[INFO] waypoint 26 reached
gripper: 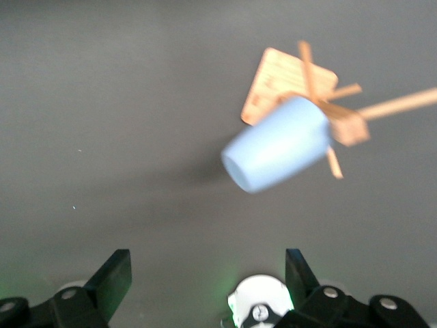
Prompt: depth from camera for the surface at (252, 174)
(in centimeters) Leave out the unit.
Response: 28.5

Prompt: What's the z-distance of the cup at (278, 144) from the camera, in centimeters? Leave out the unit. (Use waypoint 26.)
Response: 28.9

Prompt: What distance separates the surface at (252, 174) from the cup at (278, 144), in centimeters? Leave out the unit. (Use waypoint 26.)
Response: 4.4

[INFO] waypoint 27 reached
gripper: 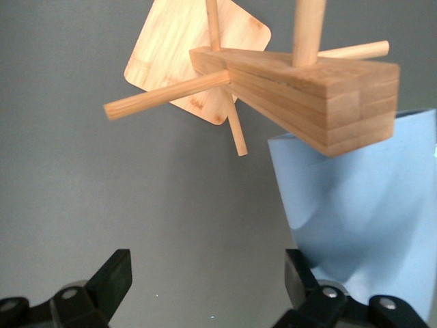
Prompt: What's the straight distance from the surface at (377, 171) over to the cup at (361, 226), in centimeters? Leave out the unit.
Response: 2.6

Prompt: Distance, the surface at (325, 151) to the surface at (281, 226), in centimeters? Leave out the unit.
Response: 49.2

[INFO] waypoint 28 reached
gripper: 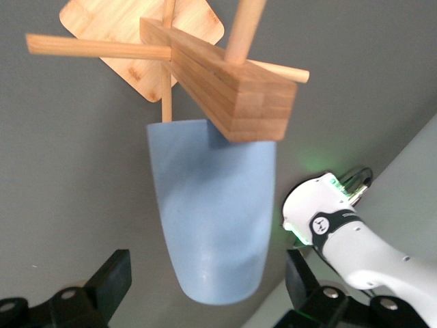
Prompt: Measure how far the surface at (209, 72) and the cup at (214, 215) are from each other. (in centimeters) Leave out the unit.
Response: 8.0

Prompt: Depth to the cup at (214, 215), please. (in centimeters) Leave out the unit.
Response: 15.5

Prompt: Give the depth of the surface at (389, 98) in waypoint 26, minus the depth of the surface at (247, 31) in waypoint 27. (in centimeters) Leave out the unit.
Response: 20.0

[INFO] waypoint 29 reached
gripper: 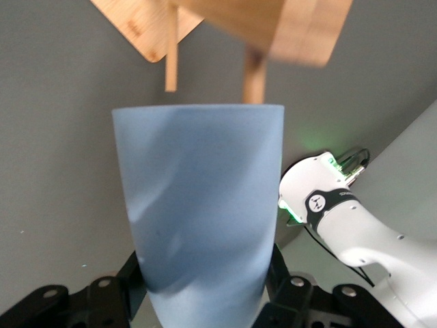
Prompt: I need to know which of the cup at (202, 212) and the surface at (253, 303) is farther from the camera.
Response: surface at (253, 303)

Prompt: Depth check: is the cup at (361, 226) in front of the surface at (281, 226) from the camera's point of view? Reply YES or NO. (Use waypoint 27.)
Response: YES

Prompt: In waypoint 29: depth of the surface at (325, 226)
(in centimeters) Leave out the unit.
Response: 53.5

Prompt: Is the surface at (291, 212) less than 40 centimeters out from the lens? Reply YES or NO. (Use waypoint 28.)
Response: NO

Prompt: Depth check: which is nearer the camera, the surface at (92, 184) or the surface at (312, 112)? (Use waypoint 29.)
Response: surface at (92, 184)

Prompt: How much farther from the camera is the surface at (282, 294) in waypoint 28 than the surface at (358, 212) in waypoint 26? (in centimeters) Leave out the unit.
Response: 20.0

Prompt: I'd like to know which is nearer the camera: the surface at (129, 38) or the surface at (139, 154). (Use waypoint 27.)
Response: surface at (129, 38)

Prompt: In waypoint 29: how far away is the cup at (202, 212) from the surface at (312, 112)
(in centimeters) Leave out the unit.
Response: 52.1

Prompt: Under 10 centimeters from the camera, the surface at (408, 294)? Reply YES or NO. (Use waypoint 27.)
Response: NO

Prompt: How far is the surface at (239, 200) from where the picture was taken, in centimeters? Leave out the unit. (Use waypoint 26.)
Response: 66.2

